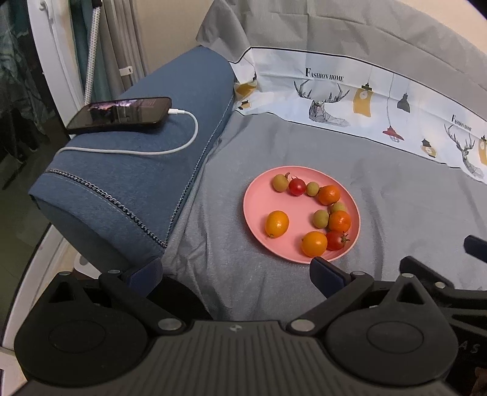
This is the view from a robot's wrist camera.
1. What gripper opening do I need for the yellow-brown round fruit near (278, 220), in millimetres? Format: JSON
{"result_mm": 33}
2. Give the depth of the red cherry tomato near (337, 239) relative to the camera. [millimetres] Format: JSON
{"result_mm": 308}
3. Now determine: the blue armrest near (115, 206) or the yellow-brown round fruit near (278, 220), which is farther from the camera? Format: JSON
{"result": "yellow-brown round fruit"}
